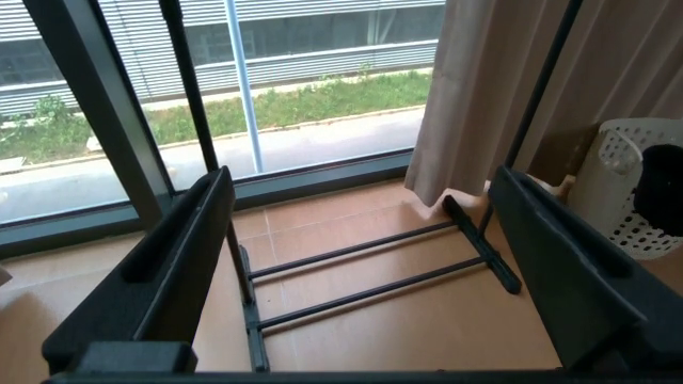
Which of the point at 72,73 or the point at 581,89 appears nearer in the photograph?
the point at 72,73

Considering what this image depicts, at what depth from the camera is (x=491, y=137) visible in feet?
3.604

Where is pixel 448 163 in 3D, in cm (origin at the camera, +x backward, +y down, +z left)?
(-114.5, -8.9, -35.9)

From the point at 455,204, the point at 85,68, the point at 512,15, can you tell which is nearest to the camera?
the point at 85,68

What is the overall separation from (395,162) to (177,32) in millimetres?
1161

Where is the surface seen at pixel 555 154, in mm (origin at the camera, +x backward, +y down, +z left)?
(-1235, -131, -771)

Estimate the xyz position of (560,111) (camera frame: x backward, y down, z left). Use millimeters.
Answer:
(-1109, -255, -710)

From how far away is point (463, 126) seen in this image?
1.068 m

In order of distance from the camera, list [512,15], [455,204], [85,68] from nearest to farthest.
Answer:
1. [85,68]
2. [512,15]
3. [455,204]

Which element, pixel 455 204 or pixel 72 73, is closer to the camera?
pixel 72 73

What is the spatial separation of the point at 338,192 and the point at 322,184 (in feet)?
0.299

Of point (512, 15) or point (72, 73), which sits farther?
point (512, 15)

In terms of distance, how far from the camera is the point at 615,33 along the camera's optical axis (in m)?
0.935

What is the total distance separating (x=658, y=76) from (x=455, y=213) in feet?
2.495

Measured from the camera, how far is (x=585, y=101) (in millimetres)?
1086

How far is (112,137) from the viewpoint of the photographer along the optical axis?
633mm

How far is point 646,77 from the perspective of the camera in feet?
3.467

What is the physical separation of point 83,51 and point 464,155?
3.396 ft

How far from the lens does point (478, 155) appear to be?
1.147 meters

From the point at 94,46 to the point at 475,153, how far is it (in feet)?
3.381

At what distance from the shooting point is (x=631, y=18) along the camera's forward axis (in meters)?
0.909

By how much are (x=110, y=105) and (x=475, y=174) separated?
41.72 inches

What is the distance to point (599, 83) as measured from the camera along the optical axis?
1.043m
